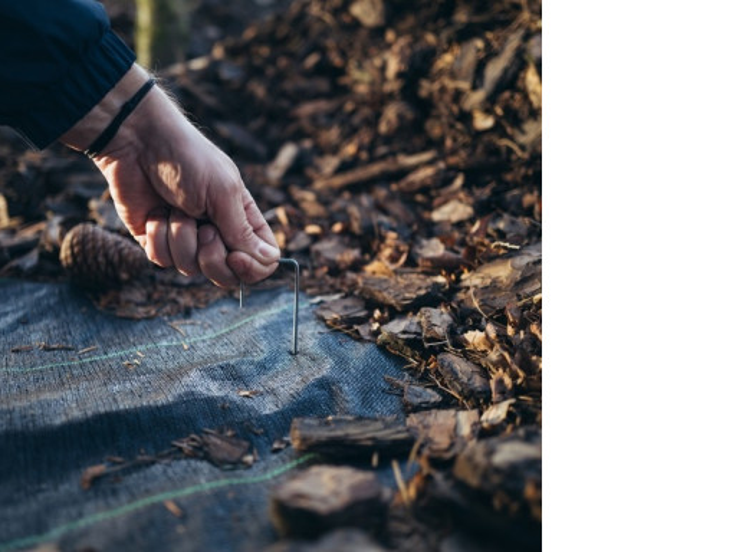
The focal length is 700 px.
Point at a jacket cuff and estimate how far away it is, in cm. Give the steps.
Location: (79, 91)
Opposite edges: (30, 141), (124, 43)
Size in the image = sqrt((124 - 30)^2 + (141 - 43)^2) = 136 px
Actual size: about 8.6 cm
Depth = focal length * actual size / size in the image = 700 * 8.6 / 136 = 44.3 cm
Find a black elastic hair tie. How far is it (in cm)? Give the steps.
Location: (118, 121)
Opposite edges: (88, 155), (153, 79)
Size in the image = sqrt((153 - 88)^2 + (155 - 79)^2) = 100 px
Actual size: about 6.7 cm
Depth = focal length * actual size / size in the image = 700 * 6.7 / 100 = 46.9 cm
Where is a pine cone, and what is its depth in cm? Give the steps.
Location: (101, 256)
Opposite edges: (61, 250), (150, 266)
Size in the image = sqrt((150 - 61)^2 + (266 - 250)^2) = 90 px
Actual size: about 7.5 cm
Depth = focal length * actual size / size in the image = 700 * 7.5 / 90 = 58.3 cm
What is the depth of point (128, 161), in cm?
48.2
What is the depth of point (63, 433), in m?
0.379
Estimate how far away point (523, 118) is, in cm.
66.9
